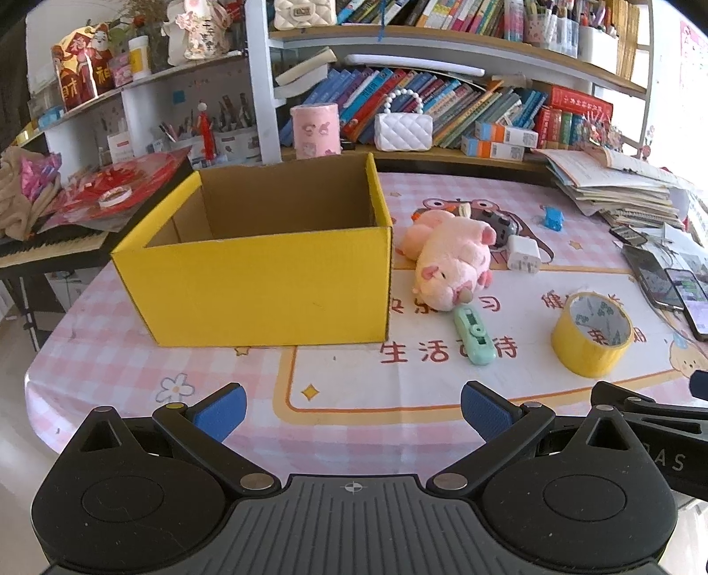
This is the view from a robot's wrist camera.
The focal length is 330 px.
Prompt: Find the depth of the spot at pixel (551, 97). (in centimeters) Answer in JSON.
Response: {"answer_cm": 61.1}

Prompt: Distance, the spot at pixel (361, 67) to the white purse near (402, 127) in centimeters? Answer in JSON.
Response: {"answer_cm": 18.7}

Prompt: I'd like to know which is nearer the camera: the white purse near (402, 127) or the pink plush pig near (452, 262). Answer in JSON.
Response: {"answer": "pink plush pig"}

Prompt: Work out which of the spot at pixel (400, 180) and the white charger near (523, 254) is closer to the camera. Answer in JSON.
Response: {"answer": "white charger near (523, 254)"}

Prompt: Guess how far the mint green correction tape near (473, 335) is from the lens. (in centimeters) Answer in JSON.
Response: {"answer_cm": 29.1}

